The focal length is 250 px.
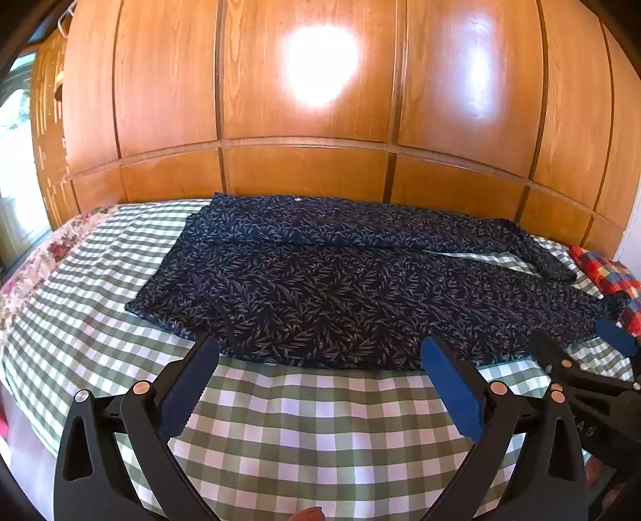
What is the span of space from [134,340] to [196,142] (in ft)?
1.55

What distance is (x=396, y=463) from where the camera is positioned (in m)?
0.13

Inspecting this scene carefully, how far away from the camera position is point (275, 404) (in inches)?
6.99

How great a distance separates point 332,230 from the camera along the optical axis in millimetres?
326

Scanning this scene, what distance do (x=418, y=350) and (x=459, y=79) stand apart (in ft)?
1.69

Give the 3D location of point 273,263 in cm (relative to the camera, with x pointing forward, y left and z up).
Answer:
(29.1, 5.8, 0.4)

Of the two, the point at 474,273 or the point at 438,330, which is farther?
the point at 474,273

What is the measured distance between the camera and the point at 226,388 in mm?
186

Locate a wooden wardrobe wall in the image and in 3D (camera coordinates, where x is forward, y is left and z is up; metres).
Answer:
(320, 100), at (0.413, 0.002, 0.331)

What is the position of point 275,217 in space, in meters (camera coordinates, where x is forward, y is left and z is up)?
(0.345, 0.066, 0.070)

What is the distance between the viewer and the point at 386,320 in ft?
0.79

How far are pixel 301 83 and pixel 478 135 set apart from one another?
38.8 cm

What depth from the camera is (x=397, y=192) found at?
0.51m

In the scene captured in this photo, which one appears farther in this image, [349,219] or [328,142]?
[328,142]

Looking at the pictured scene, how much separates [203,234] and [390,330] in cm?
26.9

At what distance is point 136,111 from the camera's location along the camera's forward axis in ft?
1.36

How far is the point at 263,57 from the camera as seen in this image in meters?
0.36
